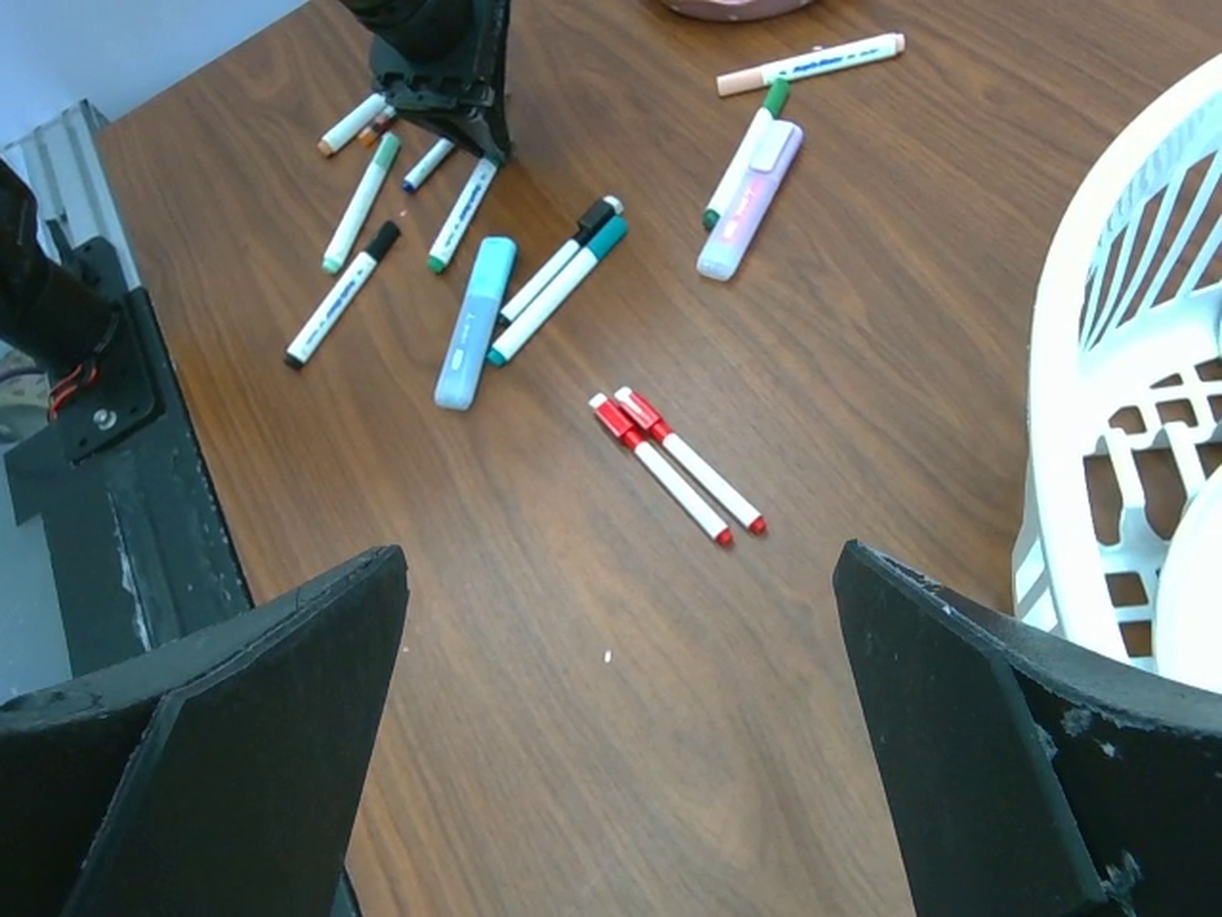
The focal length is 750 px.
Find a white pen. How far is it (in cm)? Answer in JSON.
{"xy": [363, 266], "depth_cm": 51.0}
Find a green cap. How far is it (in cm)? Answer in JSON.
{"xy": [778, 94], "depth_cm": 48.8}
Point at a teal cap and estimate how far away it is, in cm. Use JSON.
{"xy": [608, 237], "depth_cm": 47.0}
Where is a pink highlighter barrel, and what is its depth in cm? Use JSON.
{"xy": [722, 253], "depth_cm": 44.2}
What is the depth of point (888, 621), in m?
0.121
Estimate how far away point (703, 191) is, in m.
0.480
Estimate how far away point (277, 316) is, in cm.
52.0
